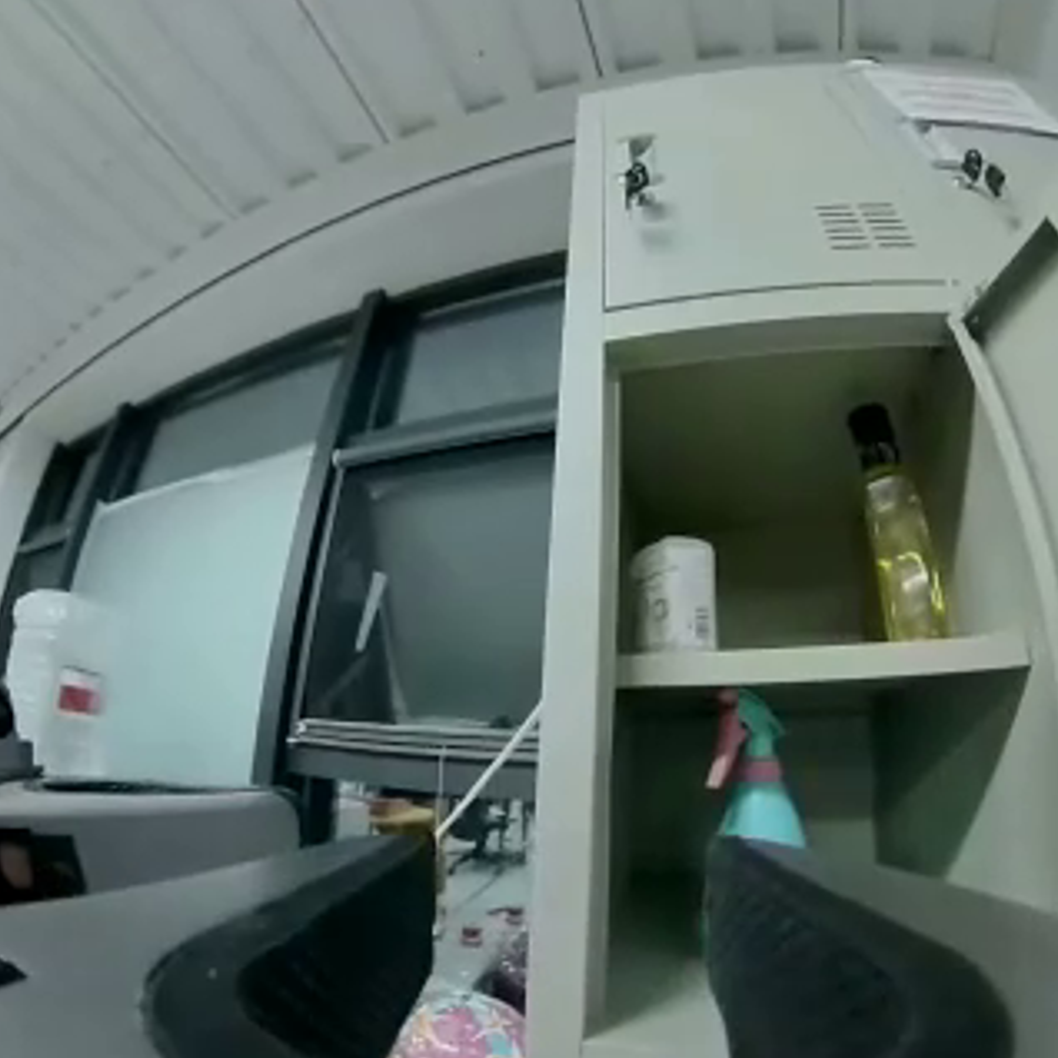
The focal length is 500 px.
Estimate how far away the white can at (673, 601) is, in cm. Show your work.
Real size ≈ 7.8 cm
Opposite edges: (670, 536), (676, 649)
Size in the image = sqrt((676 - 670)^2 + (649 - 536)^2) = 113 px
Depth = focal length * real size / size in the image = 500 * 7.8 / 113 = 34.5 cm
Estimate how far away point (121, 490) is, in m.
2.063
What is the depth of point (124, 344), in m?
1.779
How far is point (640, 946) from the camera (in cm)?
33.0
